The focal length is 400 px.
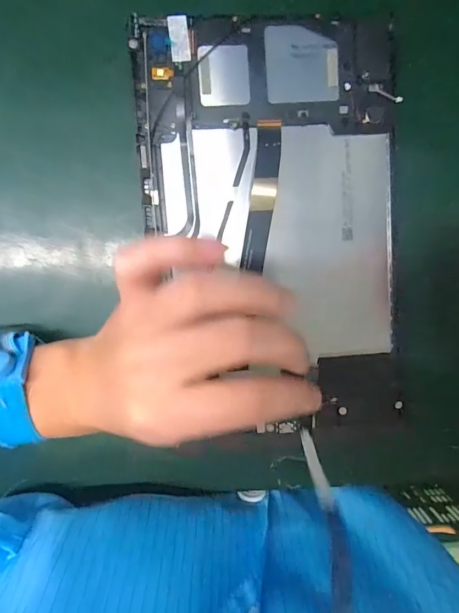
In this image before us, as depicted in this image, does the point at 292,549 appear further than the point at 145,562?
Yes

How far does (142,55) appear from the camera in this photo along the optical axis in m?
0.23

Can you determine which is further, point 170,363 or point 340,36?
point 340,36

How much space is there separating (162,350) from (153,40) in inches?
7.02

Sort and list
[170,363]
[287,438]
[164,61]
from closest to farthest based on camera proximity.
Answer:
1. [170,363]
2. [164,61]
3. [287,438]

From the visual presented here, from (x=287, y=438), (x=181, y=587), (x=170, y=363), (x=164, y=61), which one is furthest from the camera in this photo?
(x=287, y=438)

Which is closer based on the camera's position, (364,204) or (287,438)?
(364,204)

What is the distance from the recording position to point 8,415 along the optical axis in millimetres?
194

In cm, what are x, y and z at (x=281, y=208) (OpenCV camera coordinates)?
(3.1, -5.8, 23.8)

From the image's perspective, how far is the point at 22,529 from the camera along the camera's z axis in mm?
207

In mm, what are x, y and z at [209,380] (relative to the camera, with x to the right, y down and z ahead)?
(-8, 29, 153)

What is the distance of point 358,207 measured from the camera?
243mm

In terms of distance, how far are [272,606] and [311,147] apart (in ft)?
0.81

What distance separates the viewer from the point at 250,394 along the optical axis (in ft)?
0.49

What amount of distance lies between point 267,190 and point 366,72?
0.291 feet

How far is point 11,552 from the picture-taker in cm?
19.4

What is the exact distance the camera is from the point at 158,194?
232 mm

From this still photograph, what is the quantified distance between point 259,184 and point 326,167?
0.04 metres

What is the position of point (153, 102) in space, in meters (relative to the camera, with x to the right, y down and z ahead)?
(-0.042, -0.113, 0.227)

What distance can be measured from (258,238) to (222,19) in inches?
4.74

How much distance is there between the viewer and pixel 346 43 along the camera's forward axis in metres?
0.24

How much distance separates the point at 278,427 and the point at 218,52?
221mm

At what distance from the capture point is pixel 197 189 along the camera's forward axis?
236 mm
